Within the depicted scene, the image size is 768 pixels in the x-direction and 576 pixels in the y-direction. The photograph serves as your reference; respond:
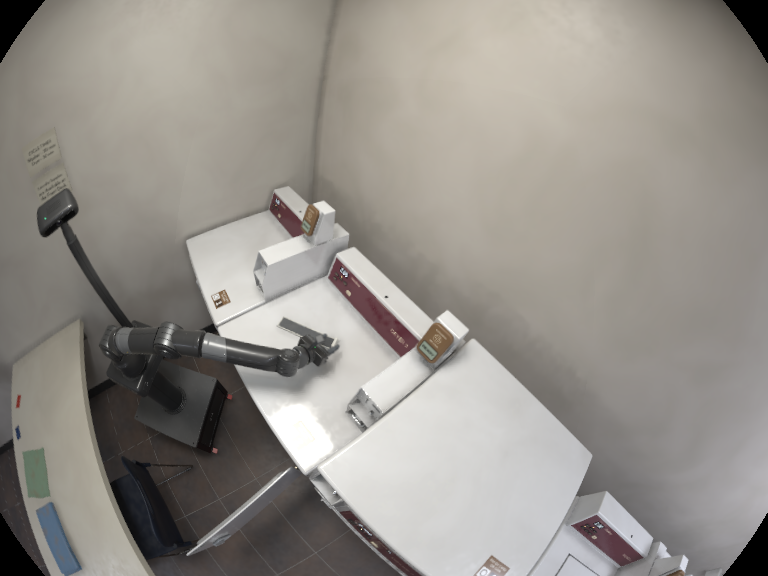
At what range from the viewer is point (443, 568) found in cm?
38.2

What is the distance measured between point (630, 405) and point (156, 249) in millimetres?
2356

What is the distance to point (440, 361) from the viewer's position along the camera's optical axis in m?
0.785

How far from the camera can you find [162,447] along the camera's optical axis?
1149 mm

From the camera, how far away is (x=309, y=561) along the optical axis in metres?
0.949

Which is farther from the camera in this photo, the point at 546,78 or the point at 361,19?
the point at 361,19

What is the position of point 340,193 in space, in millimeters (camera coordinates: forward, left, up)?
(1473, 252, 547)

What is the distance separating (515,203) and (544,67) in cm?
46.1

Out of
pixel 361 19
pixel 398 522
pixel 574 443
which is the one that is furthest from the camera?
pixel 361 19

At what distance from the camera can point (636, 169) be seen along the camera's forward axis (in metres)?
0.433

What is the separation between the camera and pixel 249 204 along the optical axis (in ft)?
4.684

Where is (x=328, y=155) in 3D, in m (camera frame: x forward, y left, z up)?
(1.408, 0.323, 0.771)

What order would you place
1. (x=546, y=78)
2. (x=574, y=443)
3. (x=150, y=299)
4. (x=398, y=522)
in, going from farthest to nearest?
(x=150, y=299), (x=574, y=443), (x=546, y=78), (x=398, y=522)

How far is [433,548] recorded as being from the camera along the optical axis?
422mm

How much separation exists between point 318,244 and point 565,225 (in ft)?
3.076

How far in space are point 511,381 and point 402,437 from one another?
425 mm

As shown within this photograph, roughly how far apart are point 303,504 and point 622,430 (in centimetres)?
172.7

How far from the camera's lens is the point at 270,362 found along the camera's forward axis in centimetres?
71.9

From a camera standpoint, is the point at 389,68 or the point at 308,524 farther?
the point at 308,524

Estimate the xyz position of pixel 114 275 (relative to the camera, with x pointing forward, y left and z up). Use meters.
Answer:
(0.965, 1.523, 0.071)

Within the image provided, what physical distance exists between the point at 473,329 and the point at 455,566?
36.67 inches

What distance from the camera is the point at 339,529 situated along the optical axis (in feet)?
3.747

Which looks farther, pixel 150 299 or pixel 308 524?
pixel 150 299
